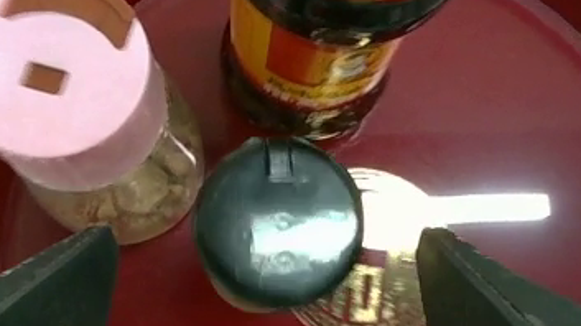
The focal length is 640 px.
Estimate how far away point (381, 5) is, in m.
0.142
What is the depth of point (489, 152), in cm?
26.9
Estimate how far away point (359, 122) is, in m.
0.250
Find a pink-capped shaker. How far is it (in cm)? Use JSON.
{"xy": [63, 89], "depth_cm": 14.8}
